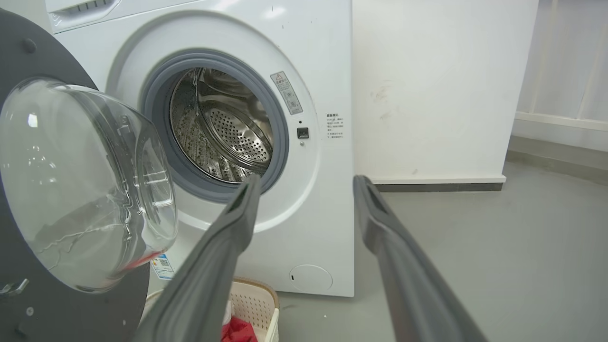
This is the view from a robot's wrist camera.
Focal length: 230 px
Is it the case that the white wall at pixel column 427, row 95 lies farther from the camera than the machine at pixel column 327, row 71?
yes
